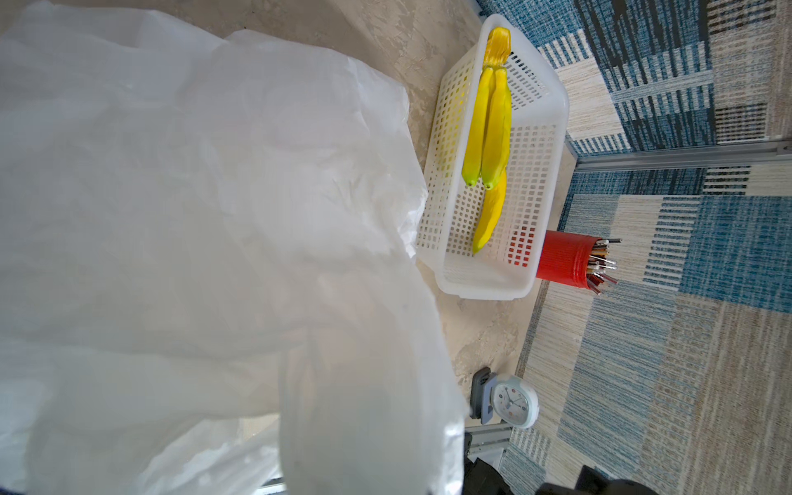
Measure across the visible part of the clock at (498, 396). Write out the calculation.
Actual size ≈ 15.5 cm
Edge pixels: (471, 394), (538, 401)
Size in pixels = √((538 - 471)² + (401 - 394)²) = 67 px
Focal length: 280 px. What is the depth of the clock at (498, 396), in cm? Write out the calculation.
Depth = focal length × actual size / size in pixels = 280 × 15.5 / 67 = 64.8 cm
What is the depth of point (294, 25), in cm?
32.0
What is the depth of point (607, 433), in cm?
64.3
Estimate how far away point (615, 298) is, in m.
0.703
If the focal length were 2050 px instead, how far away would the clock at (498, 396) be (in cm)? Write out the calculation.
Depth = focal length × actual size / size in pixels = 2050 × 15.5 / 67 = 474.3 cm
